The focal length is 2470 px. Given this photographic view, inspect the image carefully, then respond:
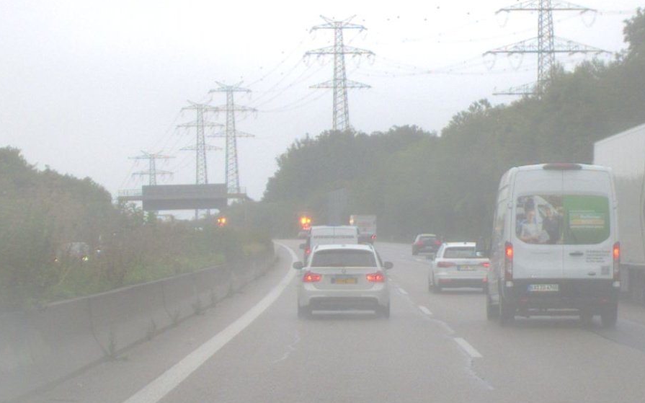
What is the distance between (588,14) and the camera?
49006 millimetres

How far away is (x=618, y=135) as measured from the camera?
4914 cm

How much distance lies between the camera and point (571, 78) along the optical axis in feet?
161

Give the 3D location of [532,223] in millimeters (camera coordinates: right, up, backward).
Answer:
(3429, -351, -40151)

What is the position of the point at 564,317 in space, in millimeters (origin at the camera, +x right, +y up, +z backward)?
(3934, -1878, -40042)

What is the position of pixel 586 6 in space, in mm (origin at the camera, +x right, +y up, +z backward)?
(5243, 3844, -48967)

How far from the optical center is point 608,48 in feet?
161

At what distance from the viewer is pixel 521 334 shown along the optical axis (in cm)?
4908

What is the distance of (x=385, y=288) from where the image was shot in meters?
44.8

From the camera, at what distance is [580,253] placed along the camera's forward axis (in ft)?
132

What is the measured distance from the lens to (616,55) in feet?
161

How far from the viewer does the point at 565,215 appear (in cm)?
4016
